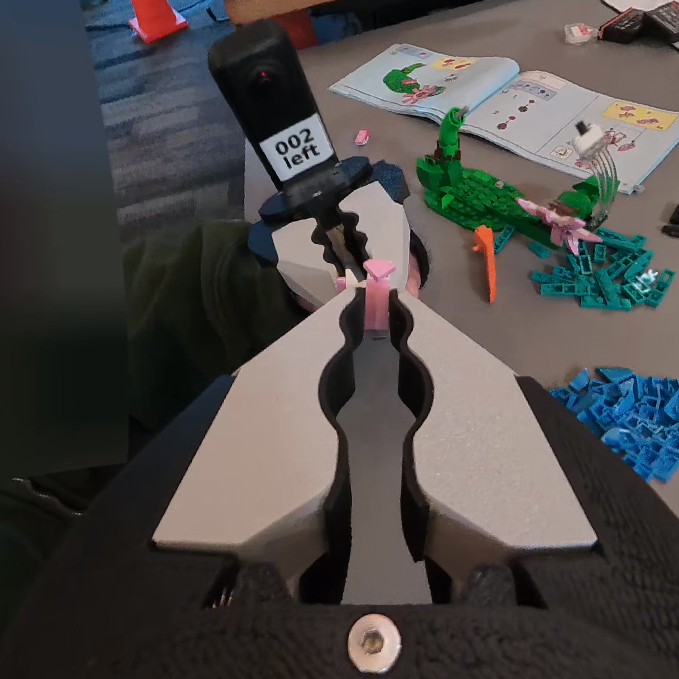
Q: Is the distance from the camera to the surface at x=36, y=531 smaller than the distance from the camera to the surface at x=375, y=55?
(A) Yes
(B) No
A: (A) Yes
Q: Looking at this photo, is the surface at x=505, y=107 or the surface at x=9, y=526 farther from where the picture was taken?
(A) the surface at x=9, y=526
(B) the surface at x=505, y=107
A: (B) the surface at x=505, y=107
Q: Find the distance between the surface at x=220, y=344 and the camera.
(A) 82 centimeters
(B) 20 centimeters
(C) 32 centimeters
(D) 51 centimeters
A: (C) 32 centimeters
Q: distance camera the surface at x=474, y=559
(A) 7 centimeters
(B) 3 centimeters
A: (A) 7 centimeters
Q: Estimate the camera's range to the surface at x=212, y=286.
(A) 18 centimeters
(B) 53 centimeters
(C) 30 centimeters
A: (C) 30 centimeters
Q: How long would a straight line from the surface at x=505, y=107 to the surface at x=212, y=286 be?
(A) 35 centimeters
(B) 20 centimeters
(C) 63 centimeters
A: (A) 35 centimeters
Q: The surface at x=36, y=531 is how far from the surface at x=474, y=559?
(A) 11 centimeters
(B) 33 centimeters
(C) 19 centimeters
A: (B) 33 centimeters
